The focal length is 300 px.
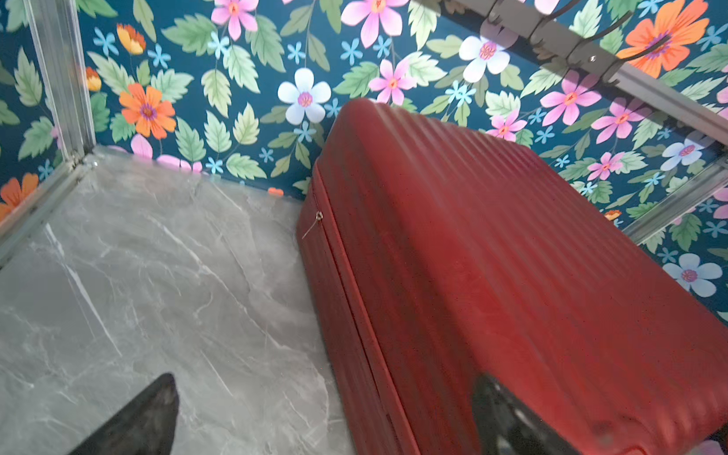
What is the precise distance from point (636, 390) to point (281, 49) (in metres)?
0.515

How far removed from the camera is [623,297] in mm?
312

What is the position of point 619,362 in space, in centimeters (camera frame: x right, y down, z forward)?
(18.3, 9.1, 24.1)

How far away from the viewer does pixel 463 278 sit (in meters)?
0.232

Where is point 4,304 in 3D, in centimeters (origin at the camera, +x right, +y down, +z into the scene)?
(-37.8, 7.6, 26.8)

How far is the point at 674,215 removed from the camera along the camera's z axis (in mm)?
760

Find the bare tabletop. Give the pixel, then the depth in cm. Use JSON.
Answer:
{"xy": [127, 274], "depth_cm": 34.4}

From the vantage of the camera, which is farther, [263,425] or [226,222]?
[226,222]

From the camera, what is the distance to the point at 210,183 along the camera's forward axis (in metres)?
0.508

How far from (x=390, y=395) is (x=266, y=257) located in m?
0.284

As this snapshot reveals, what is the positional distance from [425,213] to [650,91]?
1.764ft

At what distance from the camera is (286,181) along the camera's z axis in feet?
1.905

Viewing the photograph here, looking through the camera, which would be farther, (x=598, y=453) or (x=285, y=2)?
(x=285, y=2)

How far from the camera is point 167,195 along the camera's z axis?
0.449 metres

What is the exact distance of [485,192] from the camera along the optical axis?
0.341 m

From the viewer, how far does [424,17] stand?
44.4 cm

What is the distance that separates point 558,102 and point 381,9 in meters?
0.362

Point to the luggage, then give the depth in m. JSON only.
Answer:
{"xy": [517, 274], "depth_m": 0.259}

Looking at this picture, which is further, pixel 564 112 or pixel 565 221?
pixel 564 112
